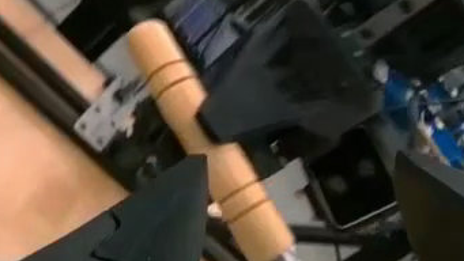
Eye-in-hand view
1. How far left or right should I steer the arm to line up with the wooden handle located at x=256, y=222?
left: 1.1 centimeters
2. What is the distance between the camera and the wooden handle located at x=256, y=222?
14.4 centimeters
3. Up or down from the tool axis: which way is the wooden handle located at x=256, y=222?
down
